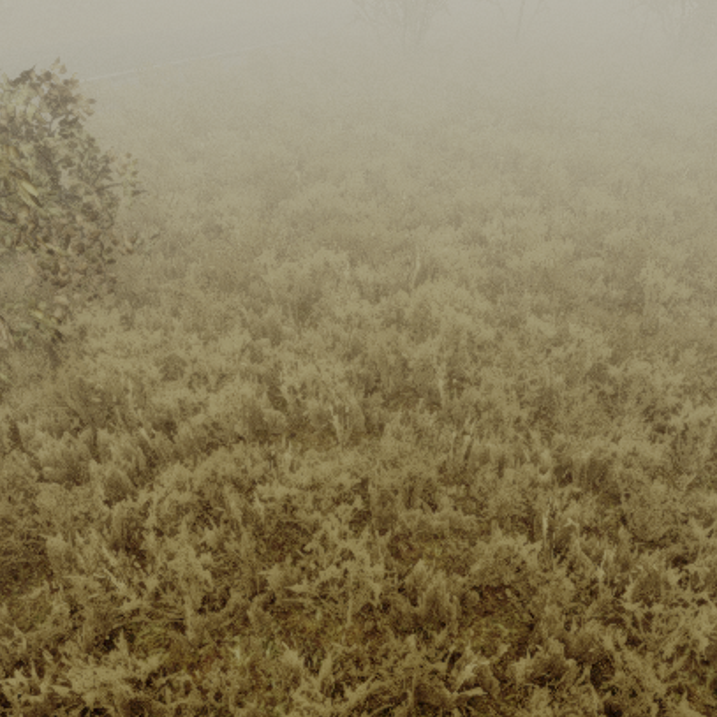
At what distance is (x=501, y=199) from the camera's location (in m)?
8.48

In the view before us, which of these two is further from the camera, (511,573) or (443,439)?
(443,439)

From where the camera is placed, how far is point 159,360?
5297 millimetres

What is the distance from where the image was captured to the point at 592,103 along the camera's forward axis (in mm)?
14135

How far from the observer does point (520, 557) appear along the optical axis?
132 inches

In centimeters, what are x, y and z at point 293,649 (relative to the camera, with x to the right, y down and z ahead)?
(-38, 173, 322)

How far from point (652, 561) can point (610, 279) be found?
4.39 m

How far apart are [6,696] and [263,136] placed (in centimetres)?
1025

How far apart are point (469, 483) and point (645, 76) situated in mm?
16792

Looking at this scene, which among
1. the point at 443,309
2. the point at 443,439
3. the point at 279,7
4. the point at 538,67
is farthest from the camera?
the point at 279,7

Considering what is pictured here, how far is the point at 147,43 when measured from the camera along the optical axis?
2298cm

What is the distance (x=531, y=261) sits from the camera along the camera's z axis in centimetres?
641

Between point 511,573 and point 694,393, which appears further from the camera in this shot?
point 694,393

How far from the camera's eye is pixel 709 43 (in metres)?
20.3

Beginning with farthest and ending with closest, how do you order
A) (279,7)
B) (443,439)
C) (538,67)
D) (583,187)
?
(279,7) > (538,67) > (583,187) > (443,439)

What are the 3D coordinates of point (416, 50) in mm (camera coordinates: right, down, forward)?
(2077, -10476, 20429)

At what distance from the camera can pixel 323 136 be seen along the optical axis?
11835mm

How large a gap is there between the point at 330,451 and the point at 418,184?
6.49 m

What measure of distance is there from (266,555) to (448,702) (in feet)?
4.58

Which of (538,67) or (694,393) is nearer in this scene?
(694,393)

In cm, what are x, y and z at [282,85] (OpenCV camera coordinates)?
(-193, -706, 1569)

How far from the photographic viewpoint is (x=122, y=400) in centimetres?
463
